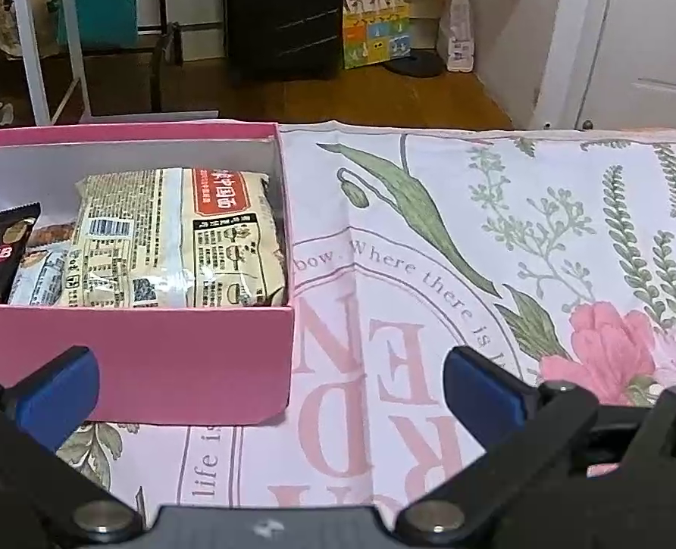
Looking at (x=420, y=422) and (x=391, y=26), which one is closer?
(x=420, y=422)

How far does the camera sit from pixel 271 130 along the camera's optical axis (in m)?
0.437

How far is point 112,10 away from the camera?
4.474ft

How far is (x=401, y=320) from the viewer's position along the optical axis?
1.427 feet

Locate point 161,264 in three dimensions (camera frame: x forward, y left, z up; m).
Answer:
(0.321, 0.103, 0.005)

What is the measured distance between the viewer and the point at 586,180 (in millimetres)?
594

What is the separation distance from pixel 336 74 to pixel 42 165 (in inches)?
56.96

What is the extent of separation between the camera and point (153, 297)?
0.309 m

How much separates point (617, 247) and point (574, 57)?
109.4 centimetres

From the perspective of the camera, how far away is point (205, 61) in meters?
1.783

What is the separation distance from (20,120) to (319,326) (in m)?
1.378

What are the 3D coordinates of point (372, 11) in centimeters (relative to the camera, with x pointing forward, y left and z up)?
(172.4, -13.1, 85.8)

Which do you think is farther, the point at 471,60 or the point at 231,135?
the point at 471,60

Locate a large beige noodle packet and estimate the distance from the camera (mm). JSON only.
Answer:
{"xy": [176, 238], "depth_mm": 346}

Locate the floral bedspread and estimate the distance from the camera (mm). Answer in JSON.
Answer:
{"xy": [524, 238], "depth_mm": 510}

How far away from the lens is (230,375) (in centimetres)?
31.7

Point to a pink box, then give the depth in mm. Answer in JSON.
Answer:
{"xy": [183, 366], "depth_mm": 308}

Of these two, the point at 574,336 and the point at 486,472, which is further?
the point at 574,336

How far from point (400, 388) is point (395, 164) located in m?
0.286

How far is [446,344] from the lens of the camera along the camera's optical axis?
422mm
